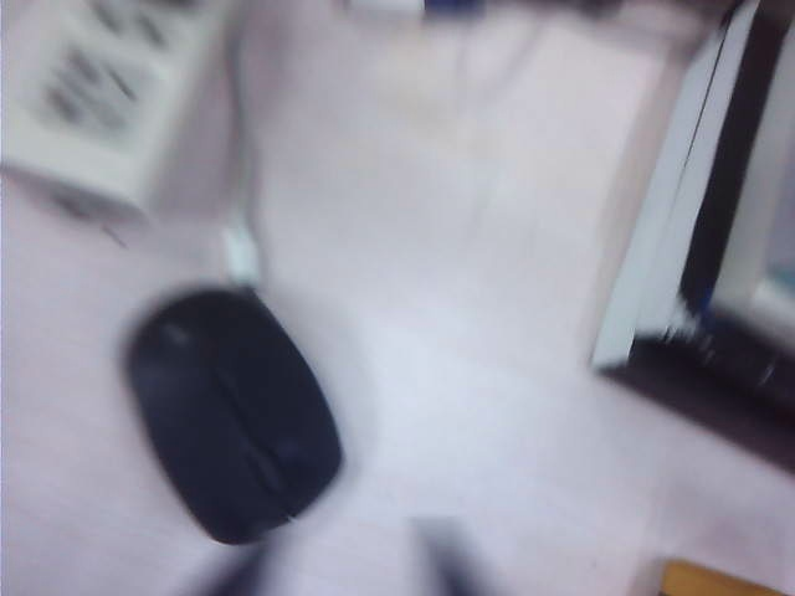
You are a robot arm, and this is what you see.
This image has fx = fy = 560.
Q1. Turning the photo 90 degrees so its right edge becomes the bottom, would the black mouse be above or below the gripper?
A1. above

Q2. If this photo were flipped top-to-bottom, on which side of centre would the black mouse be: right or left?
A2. left

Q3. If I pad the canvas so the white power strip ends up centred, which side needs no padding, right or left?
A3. right

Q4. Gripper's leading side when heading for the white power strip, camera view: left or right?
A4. left

